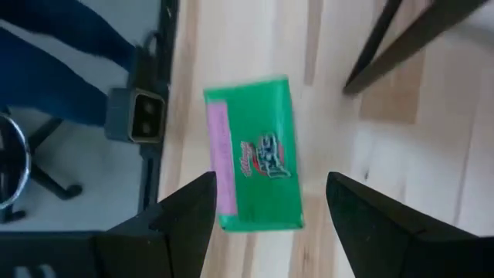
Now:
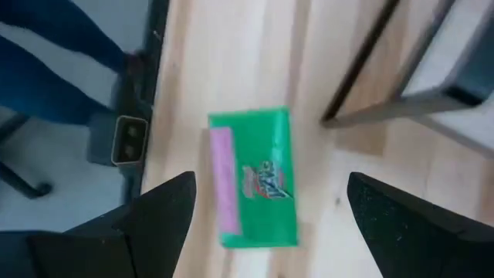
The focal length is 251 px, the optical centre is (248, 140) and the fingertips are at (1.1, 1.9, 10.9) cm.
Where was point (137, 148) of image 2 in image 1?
[155, 125]
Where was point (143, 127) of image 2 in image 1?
[159, 104]
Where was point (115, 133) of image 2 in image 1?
[131, 108]
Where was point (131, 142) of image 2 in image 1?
[148, 119]
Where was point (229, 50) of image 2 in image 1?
[243, 22]
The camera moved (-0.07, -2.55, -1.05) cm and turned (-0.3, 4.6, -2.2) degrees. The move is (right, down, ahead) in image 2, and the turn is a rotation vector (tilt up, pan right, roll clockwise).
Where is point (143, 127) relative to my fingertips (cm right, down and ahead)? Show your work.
In image 1: (159, 104)
Lens distortion: small
With the camera's turn undone = (159, 104) rotated by (0.3, -4.6, 2.2) degrees = (137, 98)
Shift in y = 98 - 127 = -29 px
Pixels from centre = 98 - 140 = -42 px
Depth = (focal length * move down - pixels from centre * move ahead) / shift = (251 * (-2.55) - (-42) * (-1.05)) / (-29) = (-640.05 - 44.1) / (-29) = -684.15 / (-29) = 23.6 cm
Right of the camera = (x - centre x) * depth / focal length = (143 - 248) * 23.6 / 251 = -9.9 cm
Down from the camera = (y - centre y) * depth / focal length = (127 - 140) * 23.6 / 251 = -1.2 cm
From the fingertips = (right, down, depth) - fingertips = (-9.9, -1.2, 23.6) - (1.1, 1.9, 10.9) = (-11.0, -3.1, 12.7) cm
Between the fingers? no
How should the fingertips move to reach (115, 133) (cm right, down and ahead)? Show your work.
In image 1: (131, 108)
Lens distortion: small
With the camera's turn undone = (131, 108) rotated by (0.3, -4.6, 2.2) degrees = (107, 100)
Shift in y = 100 - 133 = -33 px
Pixels from centre = 100 - 140 = -40 px
Depth = (focal length * move down - pixels from centre * move ahead) / shift = (251 * (-2.55) - (-40) * (-1.05)) / (-33) = (-640.05 - 42) / (-33) = -682.05 / (-33) = 20.7 cm
Right of the camera ≈ -11.1 cm
Down from the camera ≈ -0.5 cm
From the fingertips = (right, down, depth) - fingertips = (-11.1, -0.5, 20.7) - (1.1, 1.9, 10.9) = (-12.2, -2.4, 9.8) cm
Between the fingers? no
